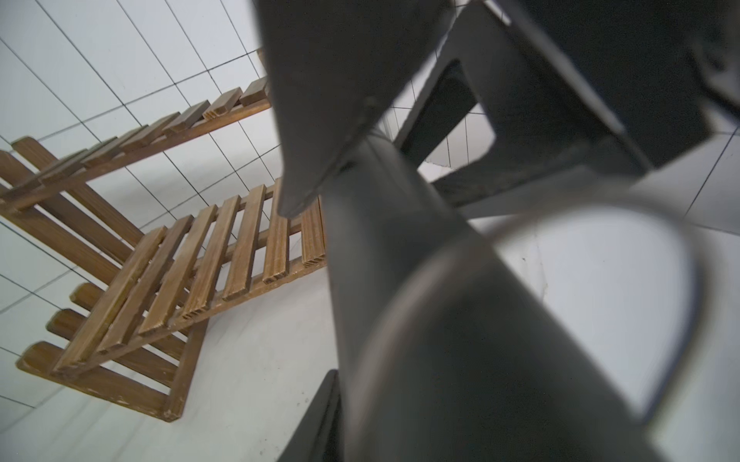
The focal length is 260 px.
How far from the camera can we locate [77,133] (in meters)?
0.377

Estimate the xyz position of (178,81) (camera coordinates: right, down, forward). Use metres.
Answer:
(-0.340, -0.236, 0.435)

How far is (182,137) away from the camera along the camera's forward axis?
255 millimetres

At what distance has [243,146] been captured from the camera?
527mm

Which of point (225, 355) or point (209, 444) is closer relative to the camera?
point (209, 444)

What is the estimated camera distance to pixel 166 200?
0.470 metres

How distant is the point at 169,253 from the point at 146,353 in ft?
0.451

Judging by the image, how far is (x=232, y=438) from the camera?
0.287m

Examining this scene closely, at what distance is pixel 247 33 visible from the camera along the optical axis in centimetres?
46.1

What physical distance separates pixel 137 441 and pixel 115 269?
0.646 feet

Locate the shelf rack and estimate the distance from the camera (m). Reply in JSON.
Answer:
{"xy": [191, 260], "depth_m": 0.282}

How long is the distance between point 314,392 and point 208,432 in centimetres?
13.0

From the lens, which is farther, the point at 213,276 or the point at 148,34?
the point at 148,34

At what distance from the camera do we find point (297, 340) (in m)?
0.349

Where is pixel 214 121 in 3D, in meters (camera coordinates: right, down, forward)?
(-0.164, -0.101, 0.254)

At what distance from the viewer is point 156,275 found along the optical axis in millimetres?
281

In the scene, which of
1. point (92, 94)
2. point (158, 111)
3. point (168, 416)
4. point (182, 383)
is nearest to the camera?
point (168, 416)

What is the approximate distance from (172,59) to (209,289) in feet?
1.328
